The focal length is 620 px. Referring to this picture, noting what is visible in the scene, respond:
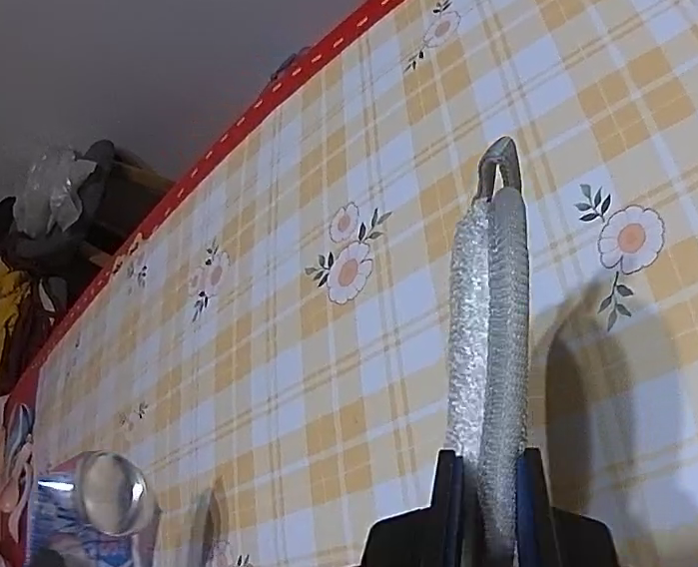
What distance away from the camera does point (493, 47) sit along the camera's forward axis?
0.341 m

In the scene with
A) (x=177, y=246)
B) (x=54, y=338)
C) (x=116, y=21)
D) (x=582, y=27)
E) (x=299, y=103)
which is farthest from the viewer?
(x=116, y=21)

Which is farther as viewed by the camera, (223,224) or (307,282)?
(223,224)

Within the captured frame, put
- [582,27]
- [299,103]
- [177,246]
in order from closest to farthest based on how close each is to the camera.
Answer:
[582,27]
[299,103]
[177,246]

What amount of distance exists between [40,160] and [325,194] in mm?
1095

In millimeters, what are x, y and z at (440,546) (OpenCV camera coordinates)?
(13, 40, 87)

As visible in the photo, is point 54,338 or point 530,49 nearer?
point 530,49

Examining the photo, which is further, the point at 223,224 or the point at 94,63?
the point at 94,63

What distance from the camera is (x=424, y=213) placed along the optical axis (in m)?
0.333

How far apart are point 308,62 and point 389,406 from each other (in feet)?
1.132

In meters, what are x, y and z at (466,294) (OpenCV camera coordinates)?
(0.026, 0.002, 0.132)

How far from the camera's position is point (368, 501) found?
293 millimetres

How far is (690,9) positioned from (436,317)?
0.655 feet

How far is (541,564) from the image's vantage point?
78mm

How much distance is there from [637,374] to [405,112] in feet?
0.771

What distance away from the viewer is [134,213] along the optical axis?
143.4 cm

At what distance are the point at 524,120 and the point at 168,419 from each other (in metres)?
0.364

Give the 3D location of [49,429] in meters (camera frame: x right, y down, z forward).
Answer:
(-0.430, 0.194, 0.775)

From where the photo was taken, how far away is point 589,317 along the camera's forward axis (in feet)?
0.774

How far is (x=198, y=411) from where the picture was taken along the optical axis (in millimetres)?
453

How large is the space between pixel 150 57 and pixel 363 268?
1.151m

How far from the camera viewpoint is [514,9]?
1.114 feet

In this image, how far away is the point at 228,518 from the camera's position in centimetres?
38.2
